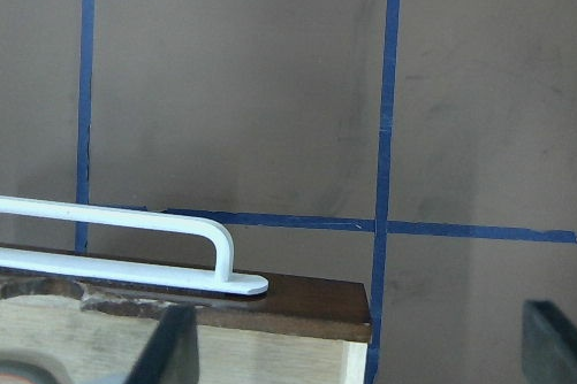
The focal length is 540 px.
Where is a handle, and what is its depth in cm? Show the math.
Location: (222, 279)
Opposite edges: (102, 277), (110, 208)
Size in pixels = √((110 − 102)² + (277 − 208)²) = 69 px
True size ≈ 3.6 cm
Depth = focal length × true size / size in pixels = 540 × 3.6 / 69 = 28.2 cm
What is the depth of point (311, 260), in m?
0.433
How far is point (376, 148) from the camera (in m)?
0.426
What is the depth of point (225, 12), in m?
0.424
